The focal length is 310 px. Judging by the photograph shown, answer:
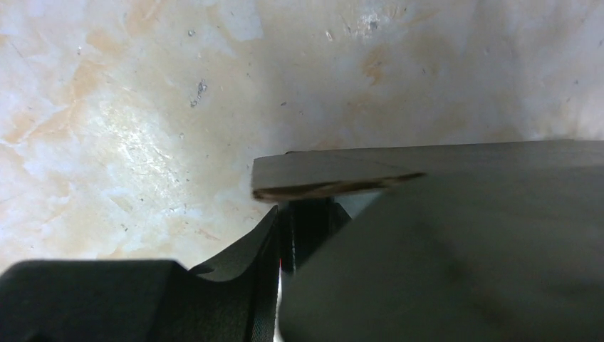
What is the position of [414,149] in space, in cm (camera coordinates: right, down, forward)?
(5.2, -1.1, 14.9)

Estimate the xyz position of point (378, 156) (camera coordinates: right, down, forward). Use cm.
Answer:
(3.4, -0.7, 14.7)

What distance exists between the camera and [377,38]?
125 mm

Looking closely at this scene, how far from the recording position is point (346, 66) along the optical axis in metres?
0.13

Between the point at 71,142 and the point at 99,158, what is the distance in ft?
0.04

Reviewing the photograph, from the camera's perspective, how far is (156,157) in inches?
5.15

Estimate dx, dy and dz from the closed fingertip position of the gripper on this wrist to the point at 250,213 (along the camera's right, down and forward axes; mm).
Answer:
(-28, 1, 1)

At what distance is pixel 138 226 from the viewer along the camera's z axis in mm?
143

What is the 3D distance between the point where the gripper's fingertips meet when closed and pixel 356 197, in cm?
2.6

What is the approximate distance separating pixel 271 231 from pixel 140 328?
0.08 m

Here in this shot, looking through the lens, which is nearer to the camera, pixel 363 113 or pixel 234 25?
pixel 234 25

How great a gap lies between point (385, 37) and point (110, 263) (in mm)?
124

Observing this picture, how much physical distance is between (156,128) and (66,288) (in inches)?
4.14

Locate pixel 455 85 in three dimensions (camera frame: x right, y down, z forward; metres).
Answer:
(0.068, -0.039, 0.139)

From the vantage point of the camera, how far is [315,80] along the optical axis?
12.8cm

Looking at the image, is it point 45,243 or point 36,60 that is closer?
point 36,60

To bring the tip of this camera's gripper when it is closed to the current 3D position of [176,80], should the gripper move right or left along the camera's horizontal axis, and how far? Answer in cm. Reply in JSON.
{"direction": "left", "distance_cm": 5.1}

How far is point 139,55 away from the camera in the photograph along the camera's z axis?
113 millimetres

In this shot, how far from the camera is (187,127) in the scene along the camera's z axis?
128 mm

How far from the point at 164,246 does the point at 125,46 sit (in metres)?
0.09

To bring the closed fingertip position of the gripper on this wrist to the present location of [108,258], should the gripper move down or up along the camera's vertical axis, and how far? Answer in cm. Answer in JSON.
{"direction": "down", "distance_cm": 2.3}

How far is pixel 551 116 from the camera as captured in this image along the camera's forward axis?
0.509 feet

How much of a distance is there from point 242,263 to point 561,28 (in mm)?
167

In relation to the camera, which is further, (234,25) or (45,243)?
(45,243)

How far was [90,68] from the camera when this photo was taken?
4.42 inches
